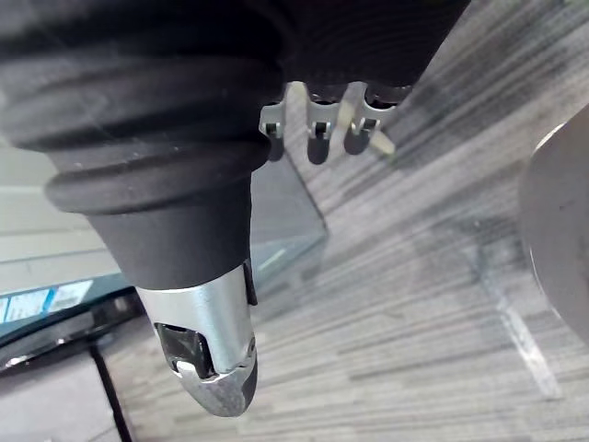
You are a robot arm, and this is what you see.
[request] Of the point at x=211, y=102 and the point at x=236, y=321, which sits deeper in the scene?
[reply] the point at x=236, y=321
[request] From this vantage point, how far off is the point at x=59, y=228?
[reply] 27.3 cm
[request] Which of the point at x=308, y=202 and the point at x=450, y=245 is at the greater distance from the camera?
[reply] the point at x=308, y=202
